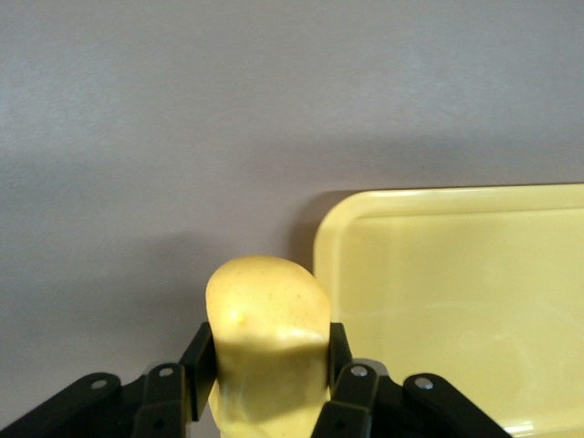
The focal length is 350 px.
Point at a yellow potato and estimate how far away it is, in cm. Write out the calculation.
Pixel: (268, 307)
Opposite edges: (215, 346), (327, 346)
Apparent size = 327 - 215 = 112 px
True size ≈ 4.1 cm
Depth = focal length * true size / apparent size = 350 * 4.1 / 112 = 12.8 cm
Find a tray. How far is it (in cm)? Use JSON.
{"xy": [453, 283], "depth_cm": 26.0}
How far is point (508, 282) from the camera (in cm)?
26.8
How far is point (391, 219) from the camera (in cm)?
24.1
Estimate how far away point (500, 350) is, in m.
0.280
